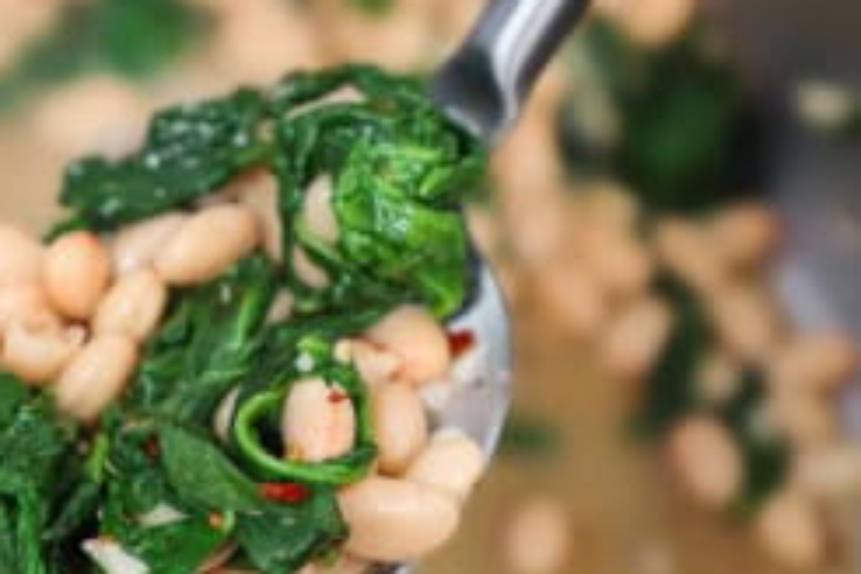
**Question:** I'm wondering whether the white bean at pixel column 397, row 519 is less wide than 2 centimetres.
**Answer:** yep

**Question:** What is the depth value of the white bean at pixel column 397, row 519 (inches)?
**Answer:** 16.2 inches

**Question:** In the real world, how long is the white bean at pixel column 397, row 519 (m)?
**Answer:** 0.013 metres

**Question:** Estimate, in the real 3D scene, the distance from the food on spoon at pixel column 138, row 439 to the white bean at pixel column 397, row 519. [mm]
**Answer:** 32 millimetres

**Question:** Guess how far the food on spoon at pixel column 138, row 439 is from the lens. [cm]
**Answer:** 41.5 centimetres

